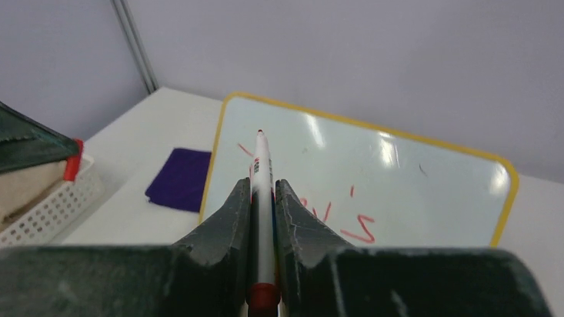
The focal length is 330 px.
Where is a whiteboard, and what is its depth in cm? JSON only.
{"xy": [402, 189], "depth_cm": 35.0}
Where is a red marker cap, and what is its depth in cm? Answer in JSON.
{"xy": [263, 296], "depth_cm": 8.8}
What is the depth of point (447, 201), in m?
0.329
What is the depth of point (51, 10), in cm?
74.7
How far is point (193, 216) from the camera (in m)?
0.608
